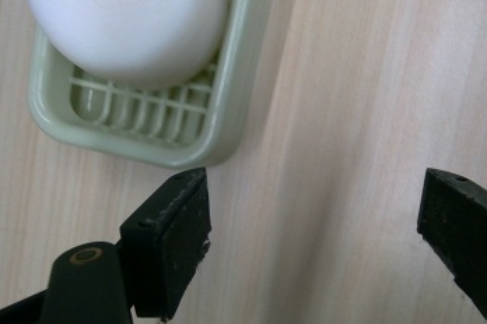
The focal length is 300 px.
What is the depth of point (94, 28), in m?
0.100
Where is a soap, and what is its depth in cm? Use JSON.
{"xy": [128, 32], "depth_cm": 10.1}
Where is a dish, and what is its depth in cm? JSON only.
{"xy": [132, 137], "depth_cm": 12.6}
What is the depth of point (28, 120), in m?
0.159
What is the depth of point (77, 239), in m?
0.163
